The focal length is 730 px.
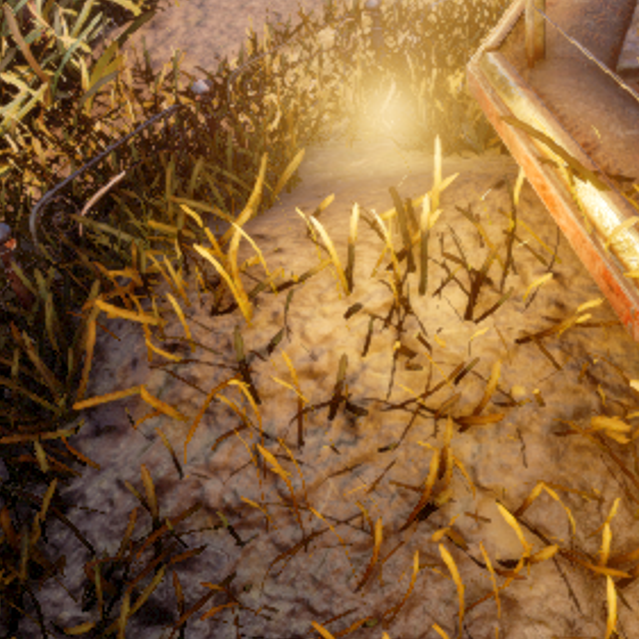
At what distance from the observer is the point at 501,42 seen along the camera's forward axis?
3706 millimetres

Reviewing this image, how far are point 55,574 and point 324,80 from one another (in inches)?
193

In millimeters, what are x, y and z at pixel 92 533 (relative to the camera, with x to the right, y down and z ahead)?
(-835, 765, 2858)

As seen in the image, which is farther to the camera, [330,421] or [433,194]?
[433,194]

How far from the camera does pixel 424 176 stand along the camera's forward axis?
4.02 metres

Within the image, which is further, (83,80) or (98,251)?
(83,80)

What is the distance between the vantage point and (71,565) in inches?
110

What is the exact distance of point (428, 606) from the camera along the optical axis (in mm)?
2433

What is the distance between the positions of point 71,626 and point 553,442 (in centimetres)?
176

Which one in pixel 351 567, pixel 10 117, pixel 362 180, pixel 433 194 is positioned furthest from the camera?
pixel 10 117

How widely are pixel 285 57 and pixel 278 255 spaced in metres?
3.60

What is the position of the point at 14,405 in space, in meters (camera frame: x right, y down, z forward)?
(-1.38, 0.37, 3.46)

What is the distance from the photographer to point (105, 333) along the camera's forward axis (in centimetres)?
373

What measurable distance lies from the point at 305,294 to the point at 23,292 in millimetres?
1926

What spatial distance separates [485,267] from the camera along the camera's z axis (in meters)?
2.64

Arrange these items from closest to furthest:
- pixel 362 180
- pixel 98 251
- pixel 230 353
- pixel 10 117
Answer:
pixel 230 353 < pixel 362 180 < pixel 98 251 < pixel 10 117

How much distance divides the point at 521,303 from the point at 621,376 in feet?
1.70

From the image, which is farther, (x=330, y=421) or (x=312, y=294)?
(x=312, y=294)

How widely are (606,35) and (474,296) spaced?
220 centimetres

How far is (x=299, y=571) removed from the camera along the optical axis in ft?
8.43

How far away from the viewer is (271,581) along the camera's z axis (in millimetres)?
2577

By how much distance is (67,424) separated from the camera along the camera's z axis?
3.27m

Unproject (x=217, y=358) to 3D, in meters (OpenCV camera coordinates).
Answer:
(-0.42, 0.14, 3.11)
